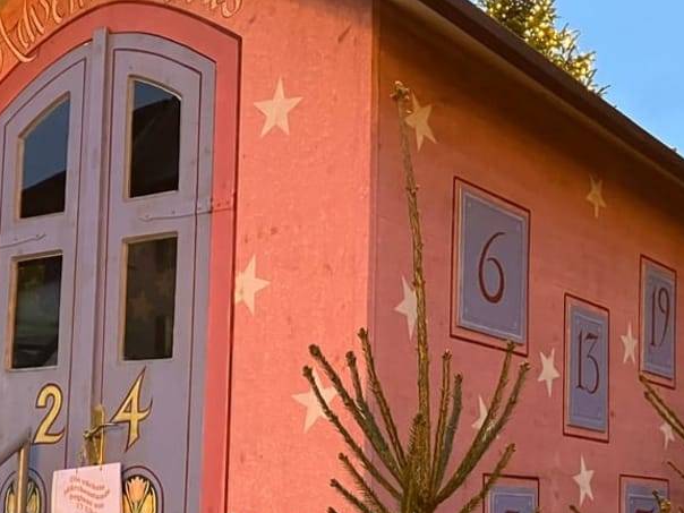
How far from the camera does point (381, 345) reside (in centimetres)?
471

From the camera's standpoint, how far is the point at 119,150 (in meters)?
5.62

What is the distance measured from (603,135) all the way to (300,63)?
1.82 meters

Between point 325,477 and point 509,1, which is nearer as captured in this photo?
point 325,477

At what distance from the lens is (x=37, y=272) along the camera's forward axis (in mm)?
5838

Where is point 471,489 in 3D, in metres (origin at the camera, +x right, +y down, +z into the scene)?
(0.54, 0.97, 5.23)

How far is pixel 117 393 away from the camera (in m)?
5.35

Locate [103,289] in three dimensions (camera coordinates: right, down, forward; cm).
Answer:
(-103, 14, 550)

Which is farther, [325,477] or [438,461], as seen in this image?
[325,477]

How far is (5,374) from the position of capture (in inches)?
228

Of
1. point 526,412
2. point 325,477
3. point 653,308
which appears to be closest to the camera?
point 325,477

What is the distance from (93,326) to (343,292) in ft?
4.27

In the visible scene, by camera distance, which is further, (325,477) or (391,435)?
(325,477)

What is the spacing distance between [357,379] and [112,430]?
84.9 inches

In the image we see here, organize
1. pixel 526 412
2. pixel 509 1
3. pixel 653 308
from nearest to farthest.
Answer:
pixel 526 412, pixel 653 308, pixel 509 1

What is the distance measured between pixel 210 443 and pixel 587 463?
2.15 metres

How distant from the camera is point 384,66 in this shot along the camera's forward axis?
16.2 ft

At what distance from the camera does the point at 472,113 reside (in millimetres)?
5455

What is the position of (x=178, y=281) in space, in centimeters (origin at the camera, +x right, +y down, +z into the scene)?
(-68, 10, 529)

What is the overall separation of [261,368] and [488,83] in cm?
162

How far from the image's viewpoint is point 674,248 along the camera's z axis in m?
7.55

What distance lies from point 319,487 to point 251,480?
33 centimetres

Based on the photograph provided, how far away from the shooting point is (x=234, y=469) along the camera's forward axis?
4936 mm
